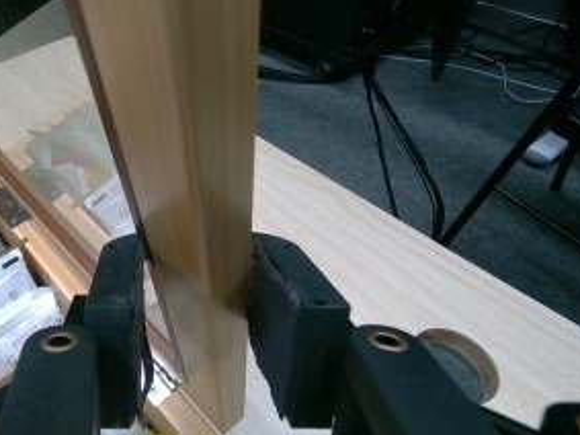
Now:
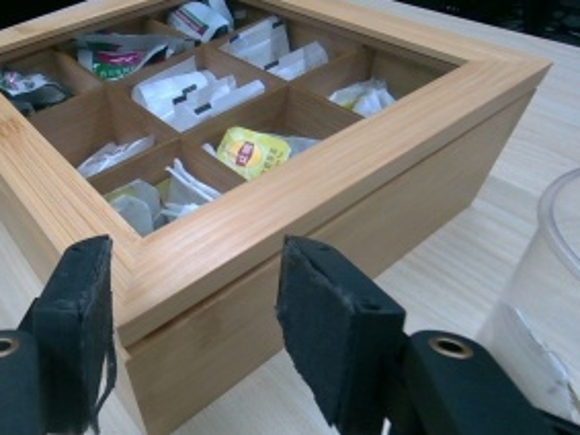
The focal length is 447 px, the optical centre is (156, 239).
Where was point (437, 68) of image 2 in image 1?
hidden
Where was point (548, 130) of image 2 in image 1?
hidden
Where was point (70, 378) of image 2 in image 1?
on the gripper
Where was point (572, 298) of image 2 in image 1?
out of view
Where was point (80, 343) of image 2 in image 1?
on the gripper
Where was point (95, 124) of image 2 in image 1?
out of view
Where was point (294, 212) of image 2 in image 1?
out of view
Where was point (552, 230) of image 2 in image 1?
out of view
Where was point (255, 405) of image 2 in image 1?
out of view
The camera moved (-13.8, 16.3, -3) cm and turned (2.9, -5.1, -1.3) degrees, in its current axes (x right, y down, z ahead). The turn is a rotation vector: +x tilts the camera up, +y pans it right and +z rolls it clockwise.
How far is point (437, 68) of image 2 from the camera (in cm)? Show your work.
In image 1: hidden, so can't triangulate
Depth: about 22.8 cm
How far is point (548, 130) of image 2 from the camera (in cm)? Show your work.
In image 1: hidden, so can't triangulate
Depth: about 30.1 cm
